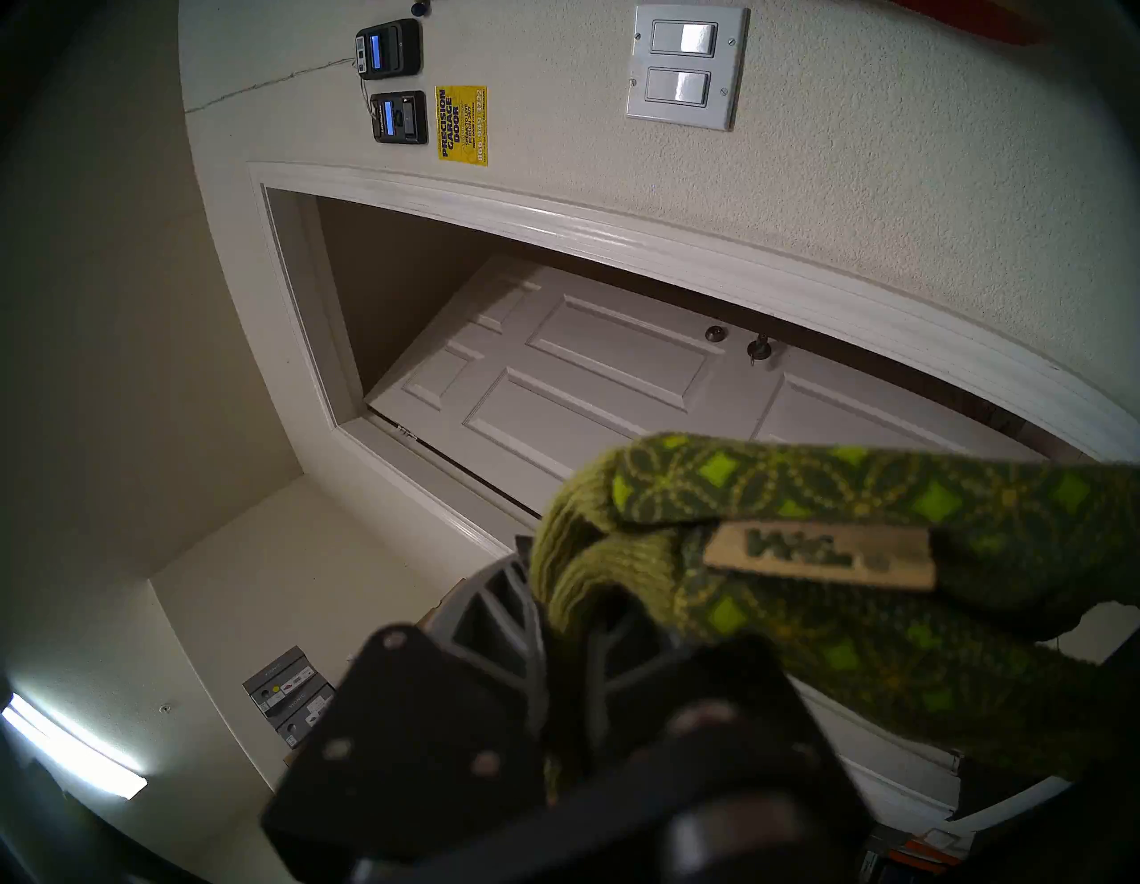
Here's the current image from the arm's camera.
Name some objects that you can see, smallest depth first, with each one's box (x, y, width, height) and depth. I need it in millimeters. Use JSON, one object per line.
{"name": "white double light switch", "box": [627, 4, 121, 126], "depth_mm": 358}
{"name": "black wall control", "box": [355, 18, 67, 62], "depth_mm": 512}
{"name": "yellow sticker", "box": [436, 86, 52, 80], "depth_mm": 548}
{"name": "black wall control", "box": [370, 90, 58, 54], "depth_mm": 580}
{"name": "white panel door", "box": [369, 256, 669, 257], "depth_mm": 1392}

